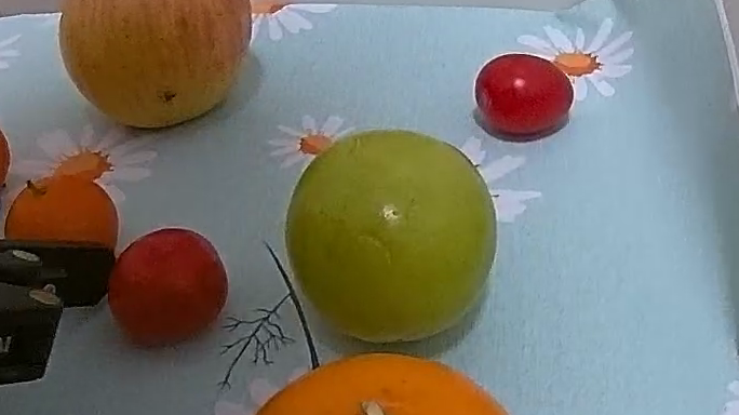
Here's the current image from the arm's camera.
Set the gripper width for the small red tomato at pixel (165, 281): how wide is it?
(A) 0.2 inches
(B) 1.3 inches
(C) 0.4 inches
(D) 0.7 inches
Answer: B
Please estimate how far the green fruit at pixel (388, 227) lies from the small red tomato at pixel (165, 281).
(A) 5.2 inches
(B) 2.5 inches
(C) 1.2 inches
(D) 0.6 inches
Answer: B
